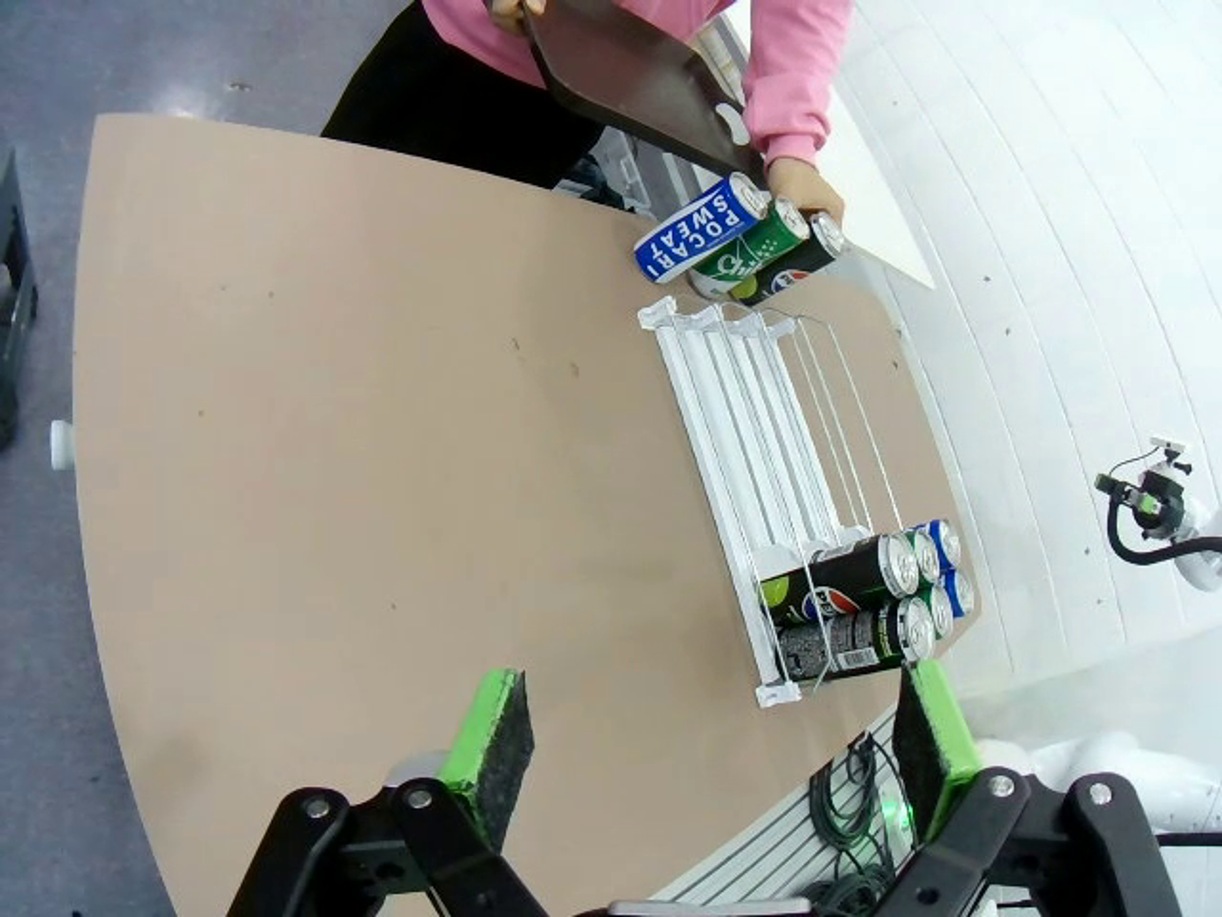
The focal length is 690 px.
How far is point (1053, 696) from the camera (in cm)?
171.2
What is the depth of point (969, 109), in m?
1.76
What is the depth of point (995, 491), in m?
1.86
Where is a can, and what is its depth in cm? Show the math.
Location: (732, 205)
Opposite edges: (685, 207), (715, 249)
Size in the image = sqrt((715 - 685)^2 + (249 - 207)^2) = 52 px
Physical size: about 4.8 cm
Depth = focal length * physical size / size in the image = 690 * 4.8 / 52 = 63.7 cm
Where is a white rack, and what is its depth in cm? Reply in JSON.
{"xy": [753, 381], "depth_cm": 72.5}
